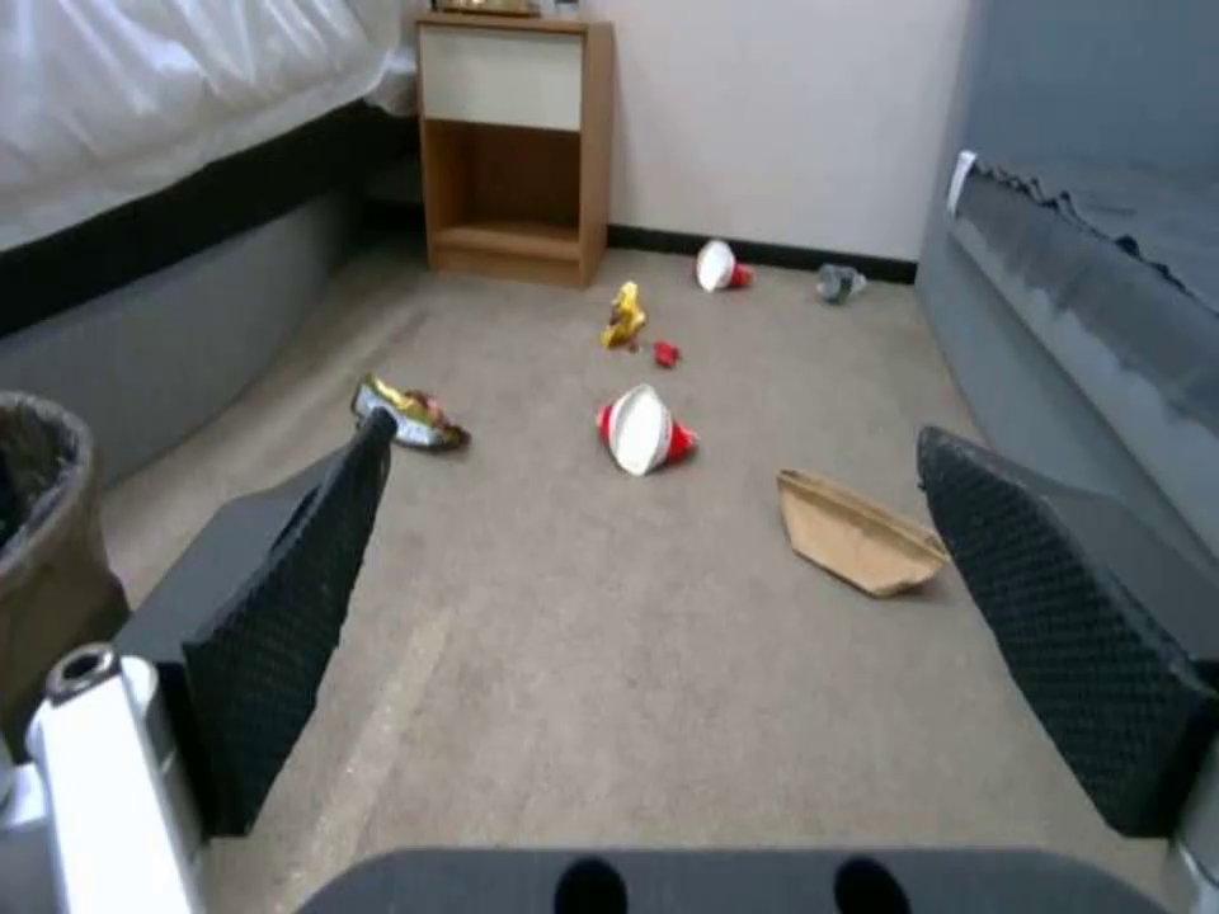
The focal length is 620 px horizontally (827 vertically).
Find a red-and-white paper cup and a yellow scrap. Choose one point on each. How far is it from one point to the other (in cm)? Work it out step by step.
Red-and-white paper cup: pixel (643, 430), depth ~ 90.0 cm
Yellow scrap: pixel (624, 315), depth ~ 126.4 cm
Difference across the image ~ 18.9 cm
Depth difference = 126.4 - 90.0 = 36.4 cm
Straight-line distance = sqrt(difference across the image**2 + depth difference**2) = sqrt(18.9**2 + 36.4**2) = 41.0 cm
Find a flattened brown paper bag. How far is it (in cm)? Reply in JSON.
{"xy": [857, 533], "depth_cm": 75.2}
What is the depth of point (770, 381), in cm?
114.1
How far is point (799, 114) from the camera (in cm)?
147.9
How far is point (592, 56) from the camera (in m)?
1.286
